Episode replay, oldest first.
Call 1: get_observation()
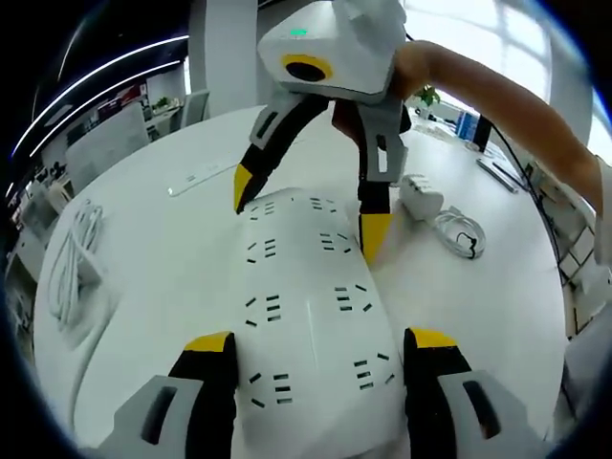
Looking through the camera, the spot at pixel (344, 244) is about 148 mm away.
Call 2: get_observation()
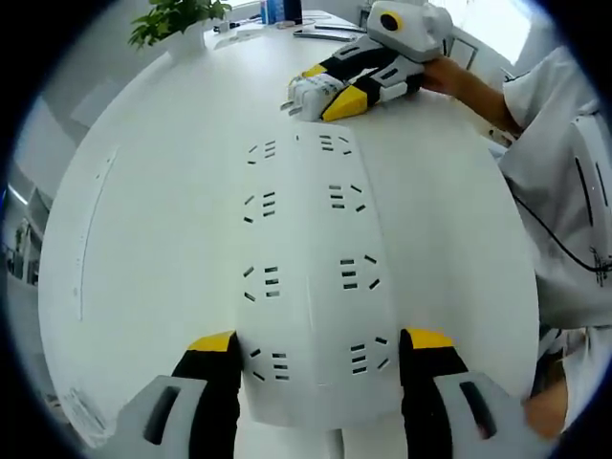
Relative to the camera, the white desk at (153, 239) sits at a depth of 143 mm.
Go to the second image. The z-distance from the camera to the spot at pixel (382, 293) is 109 mm.
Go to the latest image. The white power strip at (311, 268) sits 107 mm from the camera.
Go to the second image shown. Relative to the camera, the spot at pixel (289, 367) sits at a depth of 90 mm.
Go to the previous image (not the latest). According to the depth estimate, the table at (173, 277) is 148 mm from the camera.
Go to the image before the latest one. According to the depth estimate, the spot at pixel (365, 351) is 87 mm from the camera.
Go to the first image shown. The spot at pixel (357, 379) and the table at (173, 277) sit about 167 mm from each other.
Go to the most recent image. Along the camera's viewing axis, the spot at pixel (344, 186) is 127 mm out.
